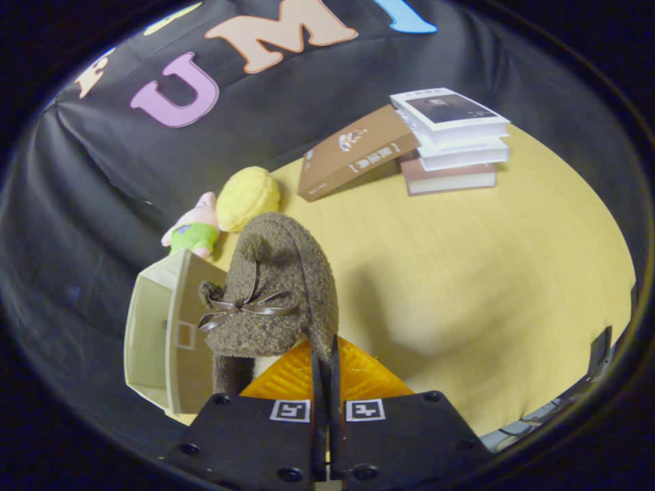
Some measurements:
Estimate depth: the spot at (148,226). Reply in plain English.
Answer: The estimated depth of the spot at (148,226) from the camera is 758 millimeters.
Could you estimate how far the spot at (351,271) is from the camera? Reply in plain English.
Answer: The distance between the lens and the spot at (351,271) is 356 millimeters.
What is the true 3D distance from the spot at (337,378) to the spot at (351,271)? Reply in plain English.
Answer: The distance separating the spot at (337,378) and the spot at (351,271) is roughly 270 millimeters.
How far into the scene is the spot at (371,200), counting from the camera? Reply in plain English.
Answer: The range from the camera to the spot at (371,200) is 405 millimeters.
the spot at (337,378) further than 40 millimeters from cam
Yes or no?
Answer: yes
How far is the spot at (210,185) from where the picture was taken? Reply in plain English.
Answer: The photo places the spot at (210,185) at a depth of 759 millimeters.
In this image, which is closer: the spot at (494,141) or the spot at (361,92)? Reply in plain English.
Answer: Looking at the spot at (494,141) and the spot at (361,92), the camera sits closer to the spot at (494,141).
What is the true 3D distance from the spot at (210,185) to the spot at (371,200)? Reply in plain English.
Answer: The spot at (210,185) and the spot at (371,200) sit about 662 millimeters from each other.
